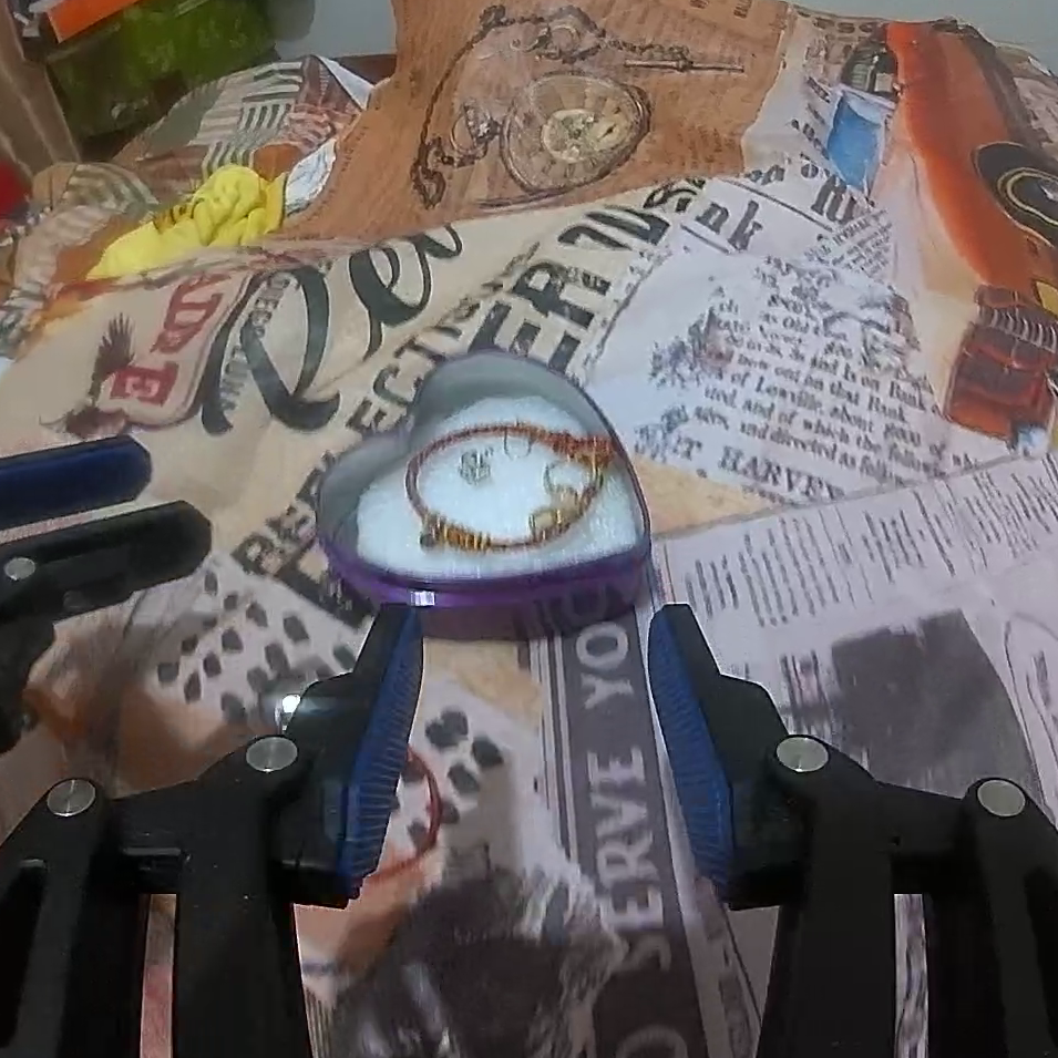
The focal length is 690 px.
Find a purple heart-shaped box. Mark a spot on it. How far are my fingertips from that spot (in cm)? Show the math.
Where the fingertips would meet: pixel (532, 645), depth ~ 12.9 cm
Purple heart-shaped box: pixel (478, 377), depth ~ 24.4 cm
Ahead = object depth - fingertip depth = 24.4 - 12.9 = 11.5 cm
Right of the fingertips ~ -1.9 cm
Down from the fingertips ~ -6.5 cm
Distance = sqrt(ahead**2 + right**2 + down**2) = sqrt(11.5**2 + (-1.9)**2 + (-6.5)**2) = 13.3 cm
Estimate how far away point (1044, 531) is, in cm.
20.5
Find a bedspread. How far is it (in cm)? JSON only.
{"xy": [853, 276], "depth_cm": 30.0}
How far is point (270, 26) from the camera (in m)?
1.485
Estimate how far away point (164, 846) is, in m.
0.060
